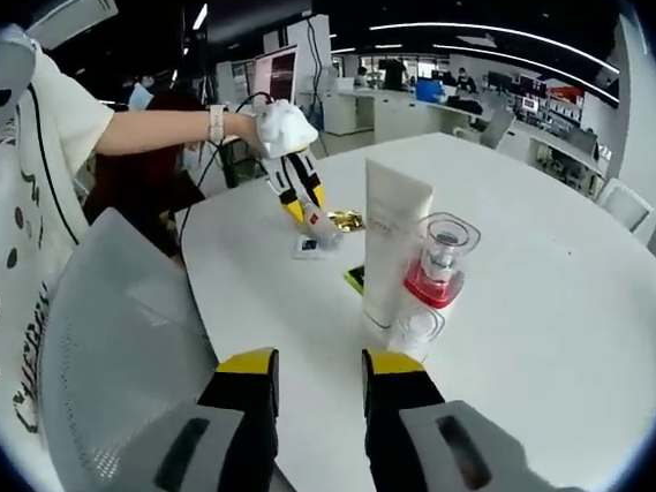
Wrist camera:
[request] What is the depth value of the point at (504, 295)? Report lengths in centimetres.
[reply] 28.3
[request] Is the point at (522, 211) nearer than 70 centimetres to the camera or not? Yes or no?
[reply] yes
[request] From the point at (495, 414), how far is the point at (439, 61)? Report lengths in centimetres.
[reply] 592.0
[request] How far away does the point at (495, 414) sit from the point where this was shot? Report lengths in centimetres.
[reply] 16.3
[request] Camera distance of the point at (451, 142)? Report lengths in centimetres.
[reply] 89.0
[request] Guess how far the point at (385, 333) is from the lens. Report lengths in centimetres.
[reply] 24.3
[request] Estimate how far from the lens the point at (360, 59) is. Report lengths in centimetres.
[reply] 417.9
